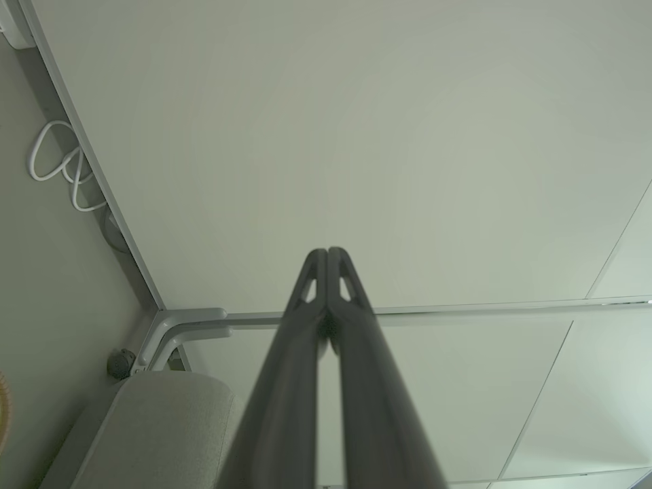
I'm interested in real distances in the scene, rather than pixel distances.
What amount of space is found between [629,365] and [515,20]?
1.123 m

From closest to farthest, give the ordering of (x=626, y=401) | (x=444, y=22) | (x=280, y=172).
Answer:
(x=444, y=22)
(x=280, y=172)
(x=626, y=401)

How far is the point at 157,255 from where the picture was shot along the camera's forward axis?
2.696ft

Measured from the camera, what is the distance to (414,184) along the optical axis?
0.701 meters

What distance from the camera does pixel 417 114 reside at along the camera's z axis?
61.4cm

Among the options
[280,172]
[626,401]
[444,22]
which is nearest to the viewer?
[444,22]

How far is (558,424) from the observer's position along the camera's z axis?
1.239 m

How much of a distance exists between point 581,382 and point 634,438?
0.631 meters

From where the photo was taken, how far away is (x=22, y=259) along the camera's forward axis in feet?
1.928

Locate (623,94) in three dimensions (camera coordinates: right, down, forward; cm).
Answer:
(55.7, -28.1, 57.3)

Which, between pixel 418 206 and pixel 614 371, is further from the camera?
pixel 614 371

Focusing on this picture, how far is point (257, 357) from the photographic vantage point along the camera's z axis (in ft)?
3.495

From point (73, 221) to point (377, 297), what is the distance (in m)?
0.726

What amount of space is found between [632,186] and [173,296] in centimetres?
113.7

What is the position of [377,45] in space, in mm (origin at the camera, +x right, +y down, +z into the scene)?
(89, -340, 549)

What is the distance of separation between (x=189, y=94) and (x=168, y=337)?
0.684 meters

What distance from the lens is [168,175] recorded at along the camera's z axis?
693 millimetres

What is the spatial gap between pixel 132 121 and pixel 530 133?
77.2cm

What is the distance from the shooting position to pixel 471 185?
69.6cm

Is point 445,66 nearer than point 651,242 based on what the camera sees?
Yes

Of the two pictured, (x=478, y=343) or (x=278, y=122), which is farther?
(x=478, y=343)

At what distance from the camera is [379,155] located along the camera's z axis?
0.666 meters

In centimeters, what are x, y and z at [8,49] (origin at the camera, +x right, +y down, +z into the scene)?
(-56.1, -34.3, 55.6)
